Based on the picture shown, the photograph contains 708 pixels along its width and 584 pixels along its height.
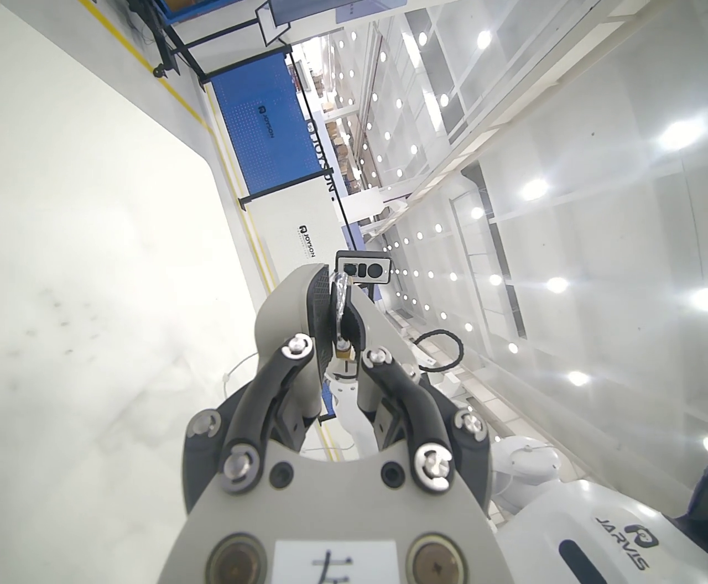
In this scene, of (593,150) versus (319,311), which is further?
(593,150)

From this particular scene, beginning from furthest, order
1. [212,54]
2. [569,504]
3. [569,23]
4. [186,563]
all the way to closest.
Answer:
[569,23]
[212,54]
[569,504]
[186,563]

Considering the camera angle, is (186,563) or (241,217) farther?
(241,217)

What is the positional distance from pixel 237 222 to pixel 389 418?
3.021 m

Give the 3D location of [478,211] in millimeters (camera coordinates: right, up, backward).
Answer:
(2756, 1644, -5323)

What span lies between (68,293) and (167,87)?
2.722 m

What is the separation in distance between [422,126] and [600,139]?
9.757ft

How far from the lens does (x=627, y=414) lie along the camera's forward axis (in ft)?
11.830

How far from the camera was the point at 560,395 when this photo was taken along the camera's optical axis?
4.612m

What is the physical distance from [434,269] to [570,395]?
386.0cm

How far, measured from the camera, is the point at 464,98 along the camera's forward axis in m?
4.434

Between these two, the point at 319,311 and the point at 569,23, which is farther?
the point at 569,23

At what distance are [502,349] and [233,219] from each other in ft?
19.053

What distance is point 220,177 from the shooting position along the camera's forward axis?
2.669 meters

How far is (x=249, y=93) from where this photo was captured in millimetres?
2833

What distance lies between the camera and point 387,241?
7.321m

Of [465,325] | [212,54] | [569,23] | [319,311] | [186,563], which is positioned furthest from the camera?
[465,325]

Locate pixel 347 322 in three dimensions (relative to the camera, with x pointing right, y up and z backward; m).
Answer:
(0.001, -0.013, -0.111)

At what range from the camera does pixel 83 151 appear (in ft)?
0.912

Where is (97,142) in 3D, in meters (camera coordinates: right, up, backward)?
(-0.304, 0.184, -0.302)

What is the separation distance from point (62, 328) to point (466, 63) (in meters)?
5.786

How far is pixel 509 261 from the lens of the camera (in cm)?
501.0

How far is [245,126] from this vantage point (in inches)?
113.06
